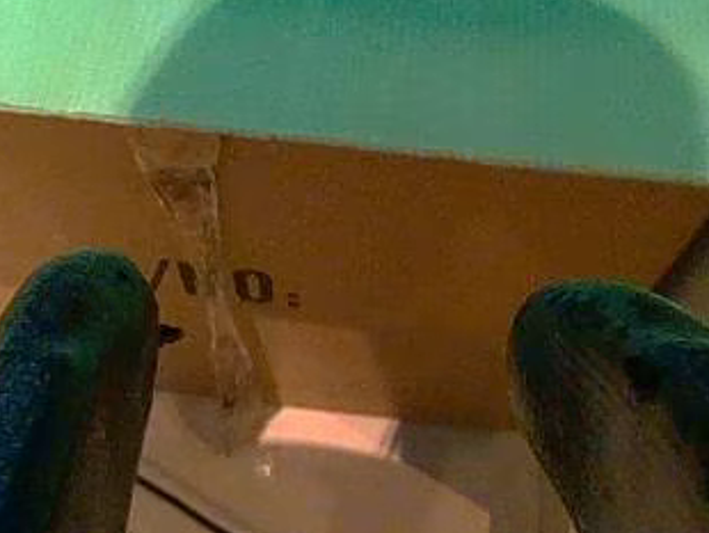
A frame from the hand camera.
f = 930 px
Prompt: is the spot at (641, 138) behind the spot at (291, 364) depth-wise
Return JSON.
Response: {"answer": false}

Prompt: Depth to the spot at (362, 497), please. (in cm) Return JSON.
Response: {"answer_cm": 73.1}

Prompt: Give me the depth of the spot at (163, 53). (in cm) Return JSON.
Response: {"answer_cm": 26.8}

Prompt: whether the spot at (609, 296) is farther from the viewer than the spot at (250, 122)
Return JSON.
Response: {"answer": false}

Prompt: Tell me the distance between the spot at (362, 497) and the spot at (291, 364). (in cm) Return JSON.
Response: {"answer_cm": 17.2}

